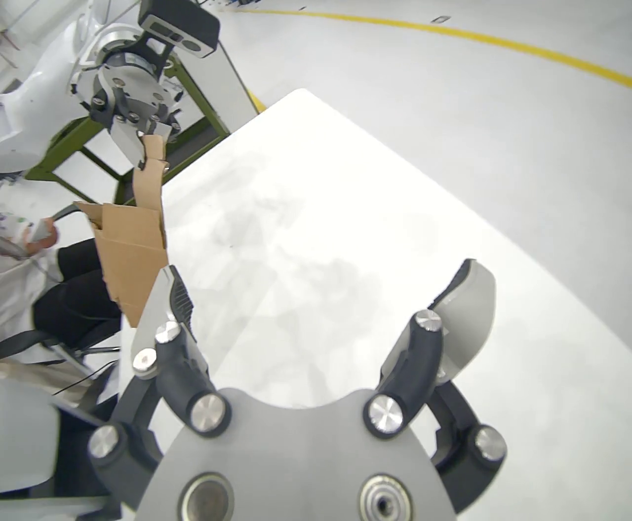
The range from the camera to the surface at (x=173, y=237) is 51.3 centimetres.
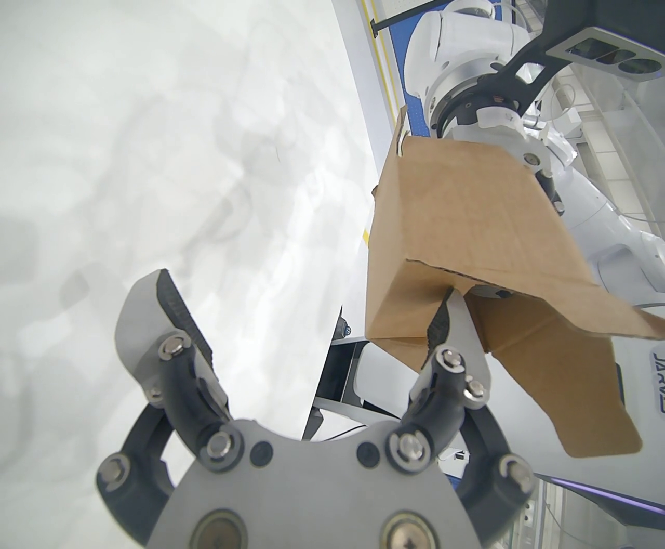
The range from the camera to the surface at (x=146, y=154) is 18.1 centimetres.
